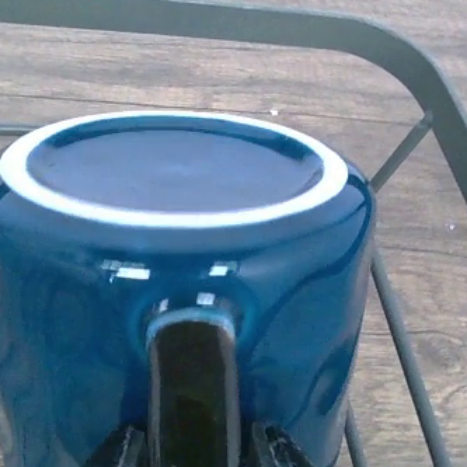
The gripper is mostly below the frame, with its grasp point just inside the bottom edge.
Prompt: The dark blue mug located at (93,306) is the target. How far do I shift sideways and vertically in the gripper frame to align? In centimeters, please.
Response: left: 1.8 centimeters, up: 2.4 centimeters

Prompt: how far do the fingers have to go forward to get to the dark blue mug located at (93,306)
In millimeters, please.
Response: roughly 12 millimeters

